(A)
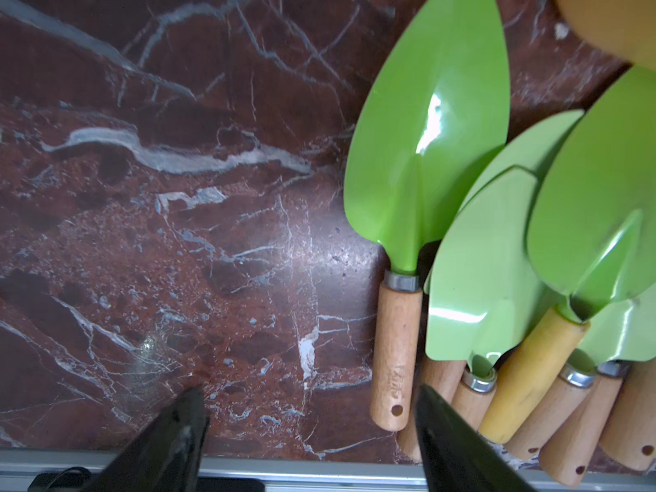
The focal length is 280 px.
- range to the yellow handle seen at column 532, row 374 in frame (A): 6.5 in
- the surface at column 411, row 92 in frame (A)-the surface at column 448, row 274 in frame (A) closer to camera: The surface at column 411, row 92 in frame (A)
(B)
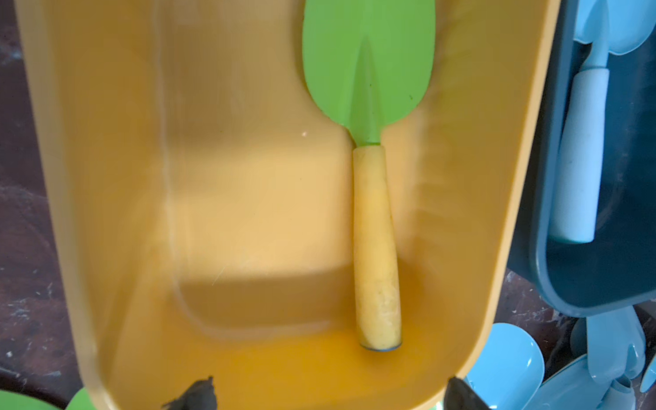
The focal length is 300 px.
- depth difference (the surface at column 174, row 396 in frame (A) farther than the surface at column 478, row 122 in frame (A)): 2.8 in
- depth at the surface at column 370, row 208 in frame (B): 6.2 in
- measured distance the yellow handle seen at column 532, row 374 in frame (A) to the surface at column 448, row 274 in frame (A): 3.2 in
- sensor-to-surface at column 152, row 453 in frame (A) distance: 2.6 in
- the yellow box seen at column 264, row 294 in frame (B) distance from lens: 6.6 in
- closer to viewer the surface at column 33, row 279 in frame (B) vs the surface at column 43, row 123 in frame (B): The surface at column 43, row 123 in frame (B)
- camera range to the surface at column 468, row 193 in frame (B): 5.8 in
